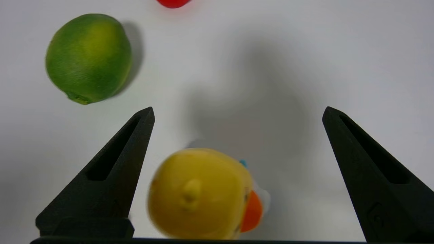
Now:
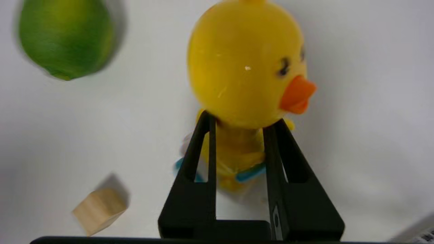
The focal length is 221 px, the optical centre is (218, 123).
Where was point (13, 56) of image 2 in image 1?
[30, 74]
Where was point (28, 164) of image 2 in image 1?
[31, 180]
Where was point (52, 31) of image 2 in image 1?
[82, 62]
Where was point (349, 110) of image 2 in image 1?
hidden
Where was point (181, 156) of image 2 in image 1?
hidden
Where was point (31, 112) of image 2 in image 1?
[40, 129]
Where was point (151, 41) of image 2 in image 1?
[165, 75]
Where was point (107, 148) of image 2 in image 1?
hidden
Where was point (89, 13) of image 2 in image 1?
[115, 48]
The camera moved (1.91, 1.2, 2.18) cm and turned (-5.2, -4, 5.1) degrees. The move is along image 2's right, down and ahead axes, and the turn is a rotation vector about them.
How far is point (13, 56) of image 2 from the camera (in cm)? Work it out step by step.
Match in image 1: (30, 74)
Lens distortion: small
Without the rotation = (30, 74) rotated by (5.2, 4, -5.1) degrees = (47, 72)
Disparity in x = 47 − 13 = 34 px
Pixels from centre = 47 − 218 = -171 px
Depth = (focal length × move right − pixels from centre × move ahead) ÷ disparity = (221 × 1.91 − (-171) × 2.18) ÷ 34 = (422.11 − (-372.78)) ÷ 34 = 794.89 ÷ 34 = 23.4 cm
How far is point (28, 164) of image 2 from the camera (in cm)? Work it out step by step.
Match in image 1: (31, 180)
Lens distortion: small
Without the rotation = (31, 180) rotated by (5.2, 4, -5.1) degrees = (64, 171)
Disparity in x = 64 − 28 = 36 px
Pixels from centre = 64 − 218 = -154 px
Depth = (focal length × move right − pixels from centre × move ahead) ÷ disparity = (221 × 1.91 − (-154) × 2.18) ÷ 36 = (422.11 − (-335.72)) ÷ 36 = 757.83 ÷ 36 = 21.1 cm
